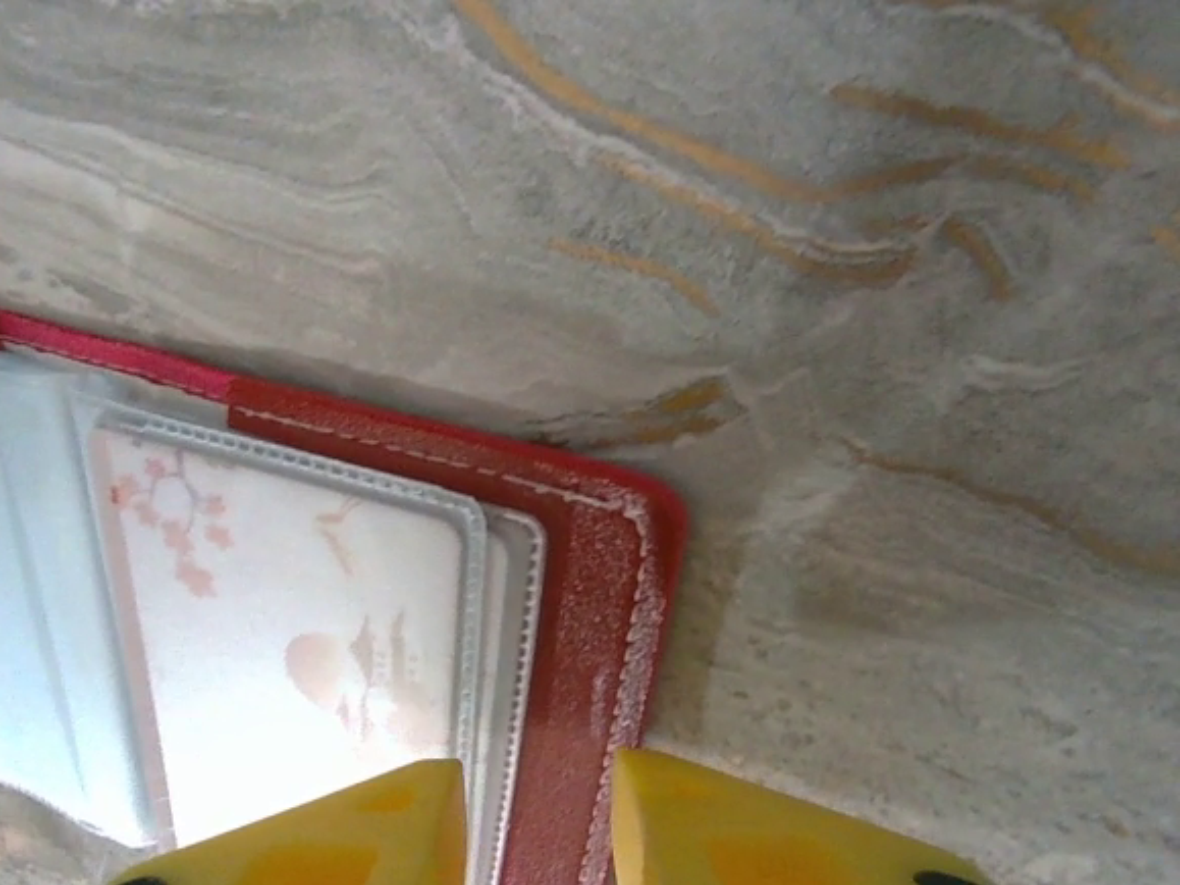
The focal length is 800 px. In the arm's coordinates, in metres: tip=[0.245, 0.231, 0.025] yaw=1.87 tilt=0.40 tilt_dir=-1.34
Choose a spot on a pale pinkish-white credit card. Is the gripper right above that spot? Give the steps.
Pale pinkish-white credit card: pixel (284, 635)
Going straight down, the gripper lands at: (570, 735)
Gap right in the picture ≈ -0.039 m
Gap up in the picture ≈ 0.009 m
Picture right, in the arm's axes = (cos(yaw), sin(yaw)) = (cos(1.87), sin(1.87)) = (-0.295, 0.956)
Picture up, in the arm's axes = (-sin(yaw), cos(yaw)) = (-0.956, -0.295)
Move = gap right × picture right + gap up × picture up = -0.039 × (-0.295, 0.956) + 0.009 × (-0.956, -0.295) = (0.003, -0.040) m
Target = tip + move = (0.245, 0.231) + (0.003, -0.040) = (0.248, 0.191) m
Distance to move = √(0.003² + (-0.040)²) = 0.040 m
Lined up (within 0.02 m)? 0.040 ≥ 0.02, so no
